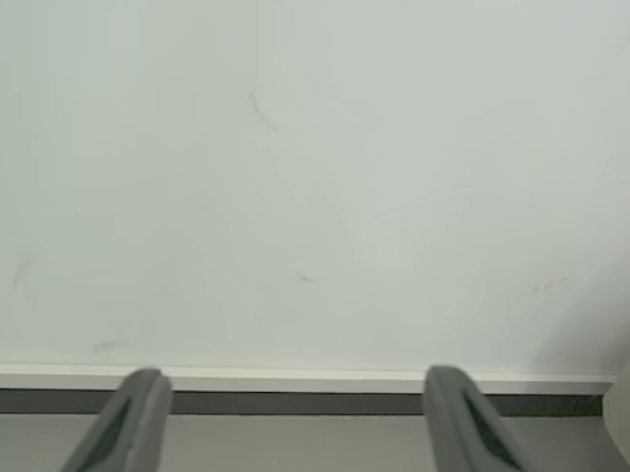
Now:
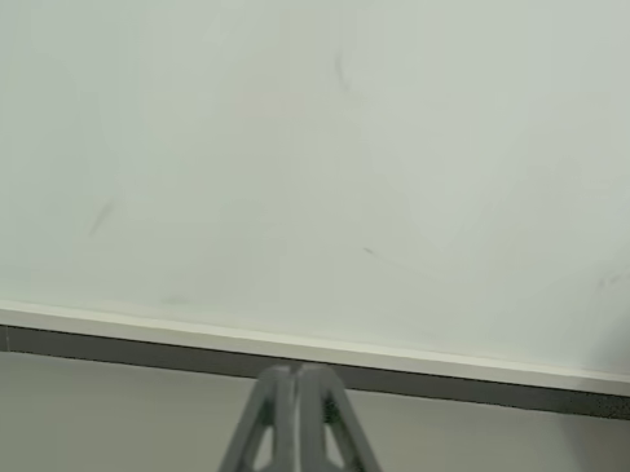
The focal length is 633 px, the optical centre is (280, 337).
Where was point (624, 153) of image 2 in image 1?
[544, 162]
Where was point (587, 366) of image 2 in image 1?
[531, 369]
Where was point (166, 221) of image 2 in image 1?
[89, 267]
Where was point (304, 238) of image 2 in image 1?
[235, 272]
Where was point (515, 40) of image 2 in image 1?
[426, 61]
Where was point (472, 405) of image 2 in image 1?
[421, 418]
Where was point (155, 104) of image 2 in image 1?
[64, 150]
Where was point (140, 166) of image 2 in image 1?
[55, 214]
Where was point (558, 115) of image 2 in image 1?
[475, 131]
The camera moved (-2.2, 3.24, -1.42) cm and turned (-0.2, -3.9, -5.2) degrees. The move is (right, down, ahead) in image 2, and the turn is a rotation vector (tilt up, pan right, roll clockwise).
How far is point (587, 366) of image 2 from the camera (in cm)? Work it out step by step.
In image 1: (531, 369)
Lens distortion: small
Without the rotation = (531, 369) rotated by (0.2, 3.9, 5.2) degrees = (578, 393)
Parallax in y = 393 − 366 = 27 px
Pixels from centre = 393 − 337 = 56 px
Depth = (focal length × move down − pixels from centre × move ahead) ÷ parallax = (633 × 3.24 − 56 × (-1.42)) ÷ 27 = (2050.92 − (-79.52)) ÷ 27 = 2130.44 ÷ 27 = 78.9 cm
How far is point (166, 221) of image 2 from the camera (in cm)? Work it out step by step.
In image 1: (89, 267)
Lens distortion: small
Without the rotation = (89, 267) rotated by (0.2, 3.9, 5.2) degrees = (142, 251)
Parallax in y = 251 − 221 = 30 px
Pixels from centre = 251 − 337 = -86 px
Depth = (focal length × move down − pixels from centre × move ahead) ÷ parallax = (633 × 3.24 − (-86) × (-1.42)) ÷ 30 = (2050.92 − 122.12) ÷ 30 = 1928.8 ÷ 30 = 64.3 cm
